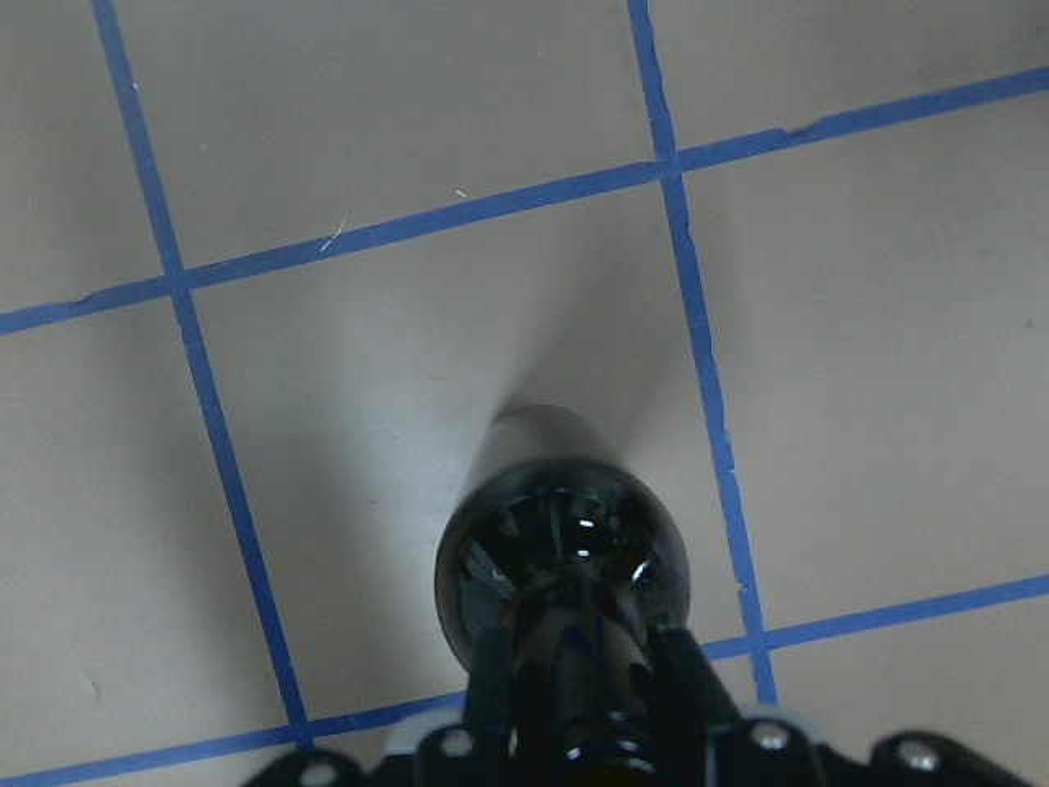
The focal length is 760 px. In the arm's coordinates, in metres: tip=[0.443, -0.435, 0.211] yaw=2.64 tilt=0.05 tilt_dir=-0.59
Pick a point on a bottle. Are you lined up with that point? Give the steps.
Bottle: at (566, 576)
Going straight down, the gripper lands at: (585, 673)
Gap right in the picture ≈ -0.005 m
Gap up in the picture ≈ 0.009 m
Picture right, in the arm's axes = (cos(yaw), sin(yaw)) = (cos(2.64), sin(2.64)) = (-0.877, 0.481)
Picture up, in the arm's axes = (-sin(yaw), cos(yaw)) = (-0.481, -0.877)
Move = gap right * picture right + gap up * picture up = -0.005 * (-0.877, 0.481) + 0.009 * (-0.481, -0.877) = (0.000, -0.010) m
New position = tip + move = (0.443, -0.435) + (0.000, -0.010) = (0.443, -0.445) m
Distance to move = sqrt(0.000^2 + (-0.010)^2) = 0.010 m
Lined up (within 0.02 m)? 0.010 < 0.02, so yes
